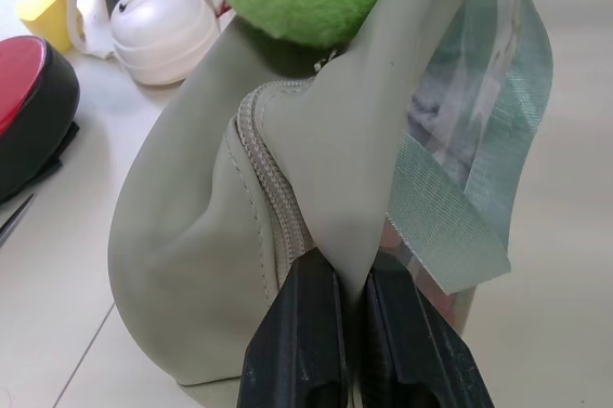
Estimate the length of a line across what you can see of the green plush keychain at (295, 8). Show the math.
Actual size ≈ 3.7 cm
Edges: (233, 8), (370, 8)
Size in the image = 370 − 233 = 137 px
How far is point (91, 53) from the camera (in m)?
0.493
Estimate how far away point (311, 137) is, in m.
0.091
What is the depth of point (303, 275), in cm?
7.4
